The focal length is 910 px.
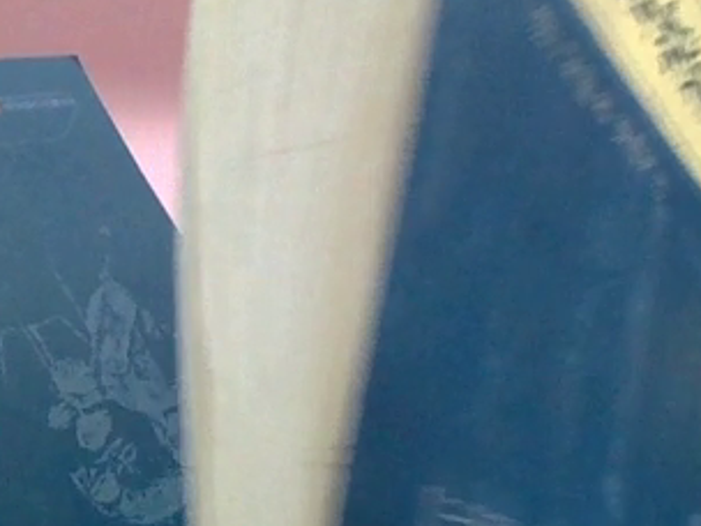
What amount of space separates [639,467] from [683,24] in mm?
69

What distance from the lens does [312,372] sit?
0.075m

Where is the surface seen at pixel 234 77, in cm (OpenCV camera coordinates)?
(-1.0, -1.5, 7.4)

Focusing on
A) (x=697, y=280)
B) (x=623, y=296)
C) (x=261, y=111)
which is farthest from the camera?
(x=697, y=280)

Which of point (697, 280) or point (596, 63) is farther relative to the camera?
point (697, 280)

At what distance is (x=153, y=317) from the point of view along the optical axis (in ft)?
0.677

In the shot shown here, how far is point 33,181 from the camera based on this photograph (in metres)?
0.203

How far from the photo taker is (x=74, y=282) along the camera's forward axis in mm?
195

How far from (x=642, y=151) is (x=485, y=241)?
4.3 cm

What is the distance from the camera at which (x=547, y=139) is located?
11.5 centimetres

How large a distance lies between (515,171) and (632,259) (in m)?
0.037

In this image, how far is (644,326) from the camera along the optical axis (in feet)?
0.468

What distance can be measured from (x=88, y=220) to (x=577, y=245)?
0.411 ft

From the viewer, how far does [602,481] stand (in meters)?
0.136

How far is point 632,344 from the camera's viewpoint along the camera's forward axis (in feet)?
0.460

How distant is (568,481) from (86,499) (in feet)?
0.299

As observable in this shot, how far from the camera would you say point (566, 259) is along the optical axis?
122mm

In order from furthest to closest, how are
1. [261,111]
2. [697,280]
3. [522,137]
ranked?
[697,280]
[522,137]
[261,111]

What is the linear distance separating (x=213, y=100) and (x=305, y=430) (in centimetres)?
2.8

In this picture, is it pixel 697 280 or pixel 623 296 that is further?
pixel 697 280

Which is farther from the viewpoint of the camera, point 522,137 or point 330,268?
point 522,137

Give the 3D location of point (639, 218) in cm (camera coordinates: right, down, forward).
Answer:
(4.2, -0.7, 13.8)

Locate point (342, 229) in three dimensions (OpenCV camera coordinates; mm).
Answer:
(-1, -3, 77)
